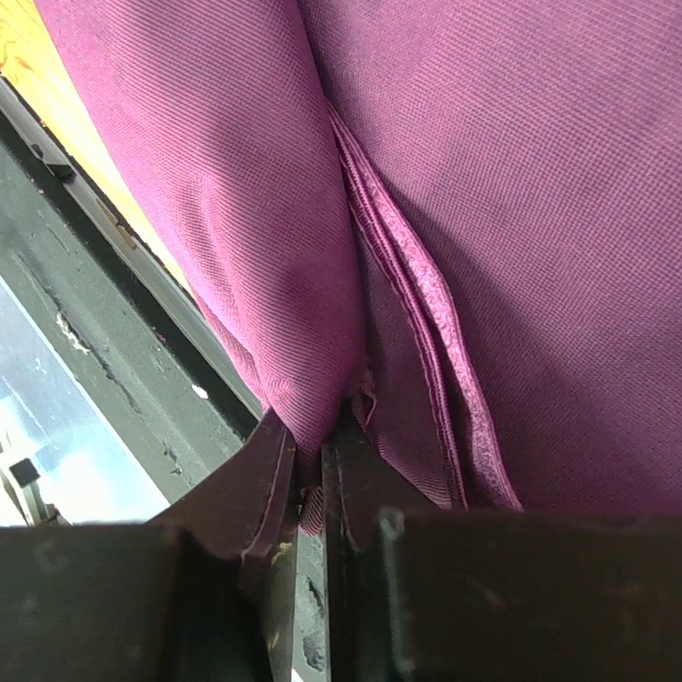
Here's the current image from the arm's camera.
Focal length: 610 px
In this picture, the napkin @ (637, 214) is left of the gripper or right?
=> right
In this picture, the black base rail @ (69, 271) is left of the gripper or right?
=> left
Along the approach axis, how far is the black base rail @ (69, 271) ahead of the jaws? (in cm) Number only.
=> 11.4
